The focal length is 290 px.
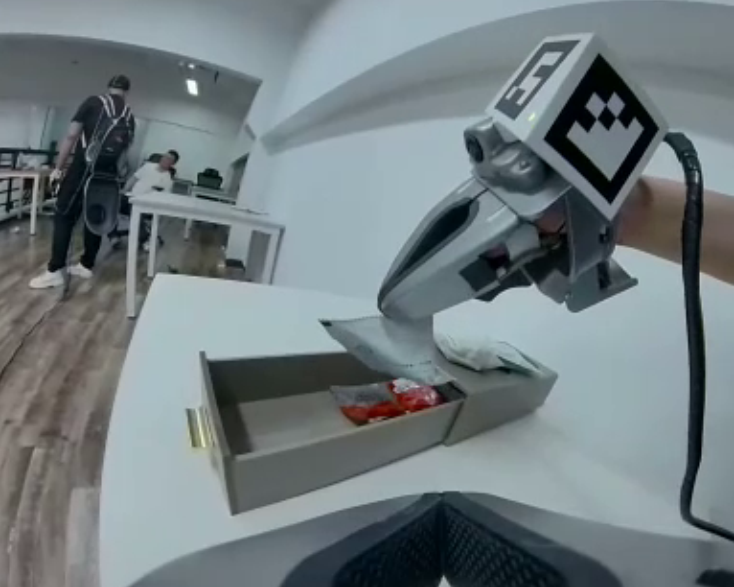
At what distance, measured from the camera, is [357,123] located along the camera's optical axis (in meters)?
1.425

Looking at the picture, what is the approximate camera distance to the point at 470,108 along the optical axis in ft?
2.573

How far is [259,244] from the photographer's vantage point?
254.7cm

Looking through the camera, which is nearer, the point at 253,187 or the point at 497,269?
the point at 497,269

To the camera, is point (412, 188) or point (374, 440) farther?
point (412, 188)

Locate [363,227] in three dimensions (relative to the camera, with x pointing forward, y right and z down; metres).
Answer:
(1.184, -0.019, -0.263)

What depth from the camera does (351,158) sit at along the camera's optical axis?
1.398 metres

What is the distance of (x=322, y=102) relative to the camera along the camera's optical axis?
5.108 feet

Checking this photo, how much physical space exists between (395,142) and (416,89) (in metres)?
0.233

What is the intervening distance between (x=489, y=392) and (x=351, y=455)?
15.5 centimetres

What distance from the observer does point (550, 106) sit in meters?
0.100

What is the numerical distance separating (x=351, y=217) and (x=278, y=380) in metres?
1.101

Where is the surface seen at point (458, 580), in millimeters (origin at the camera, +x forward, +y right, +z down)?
(67, 27, 100)

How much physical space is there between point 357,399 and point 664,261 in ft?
1.724

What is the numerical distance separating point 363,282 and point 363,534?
1059 millimetres

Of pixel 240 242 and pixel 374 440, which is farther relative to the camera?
pixel 240 242

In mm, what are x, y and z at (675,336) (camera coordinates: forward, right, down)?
(292, 477, 44)

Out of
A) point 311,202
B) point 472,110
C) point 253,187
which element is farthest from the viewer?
point 253,187

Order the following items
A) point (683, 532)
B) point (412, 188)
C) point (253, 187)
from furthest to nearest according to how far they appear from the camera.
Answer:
1. point (253, 187)
2. point (412, 188)
3. point (683, 532)

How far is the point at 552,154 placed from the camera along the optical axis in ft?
0.352

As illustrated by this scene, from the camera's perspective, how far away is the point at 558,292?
0.173 metres

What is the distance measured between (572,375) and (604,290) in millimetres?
368

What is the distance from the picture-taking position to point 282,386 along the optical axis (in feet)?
0.864
